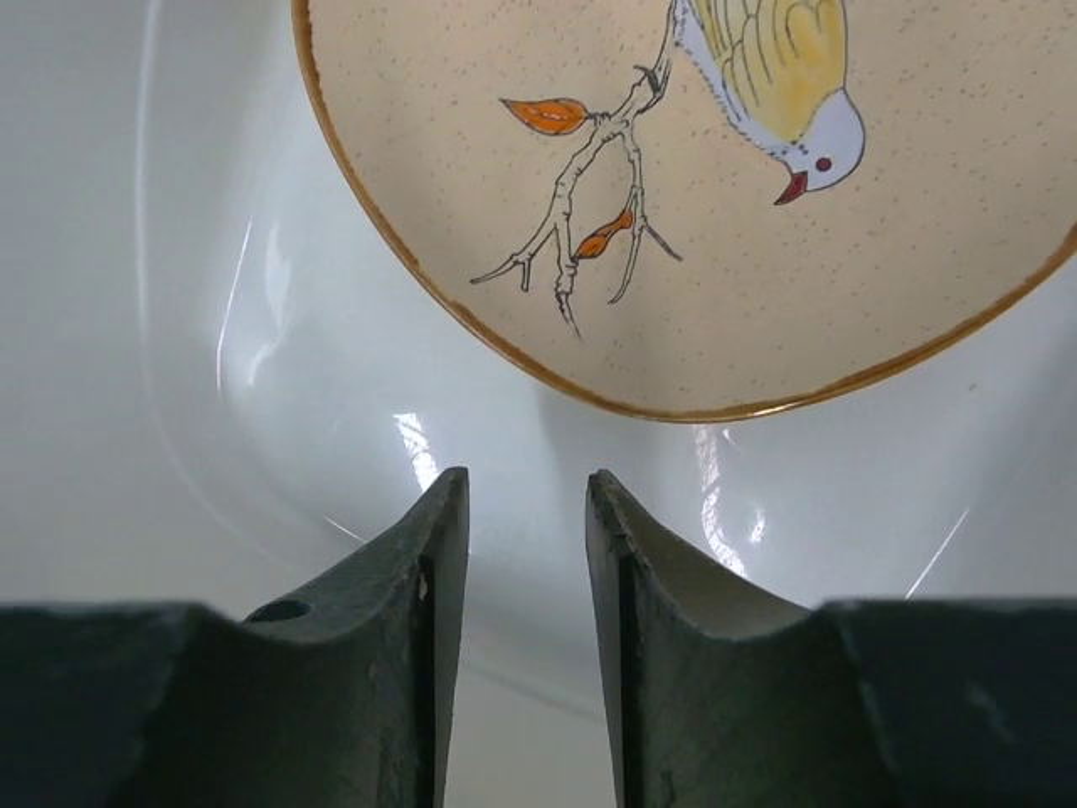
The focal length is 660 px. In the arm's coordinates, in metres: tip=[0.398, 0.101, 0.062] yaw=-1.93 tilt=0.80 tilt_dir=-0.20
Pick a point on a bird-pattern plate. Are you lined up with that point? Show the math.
Bird-pattern plate: at (700, 209)
Going straight down, the gripper lands at: (550, 451)
Gap right in the image ≈ 0.040 m
Gap up in the image ≈ 0.066 m
Image right, in the arm's axes = (cos(yaw), sin(yaw)) = (cos(-1.93), sin(-1.93)) = (-0.352, -0.936)
Image up, in the arm's axes = (-sin(yaw), cos(yaw)) = (0.936, -0.352)
Move = gap right · image right + gap up · image up = 0.040 · (-0.352, -0.936) + 0.066 · (0.936, -0.352) = (0.048, -0.061) m
New position = tip + move = (0.398, 0.101) + (0.048, -0.061) = (0.446, 0.040) m
Length of the move = √(0.048² + (-0.061)²) = 0.078 m
Lined up (within 0.02 m)? 0.078 ≥ 0.02, so no
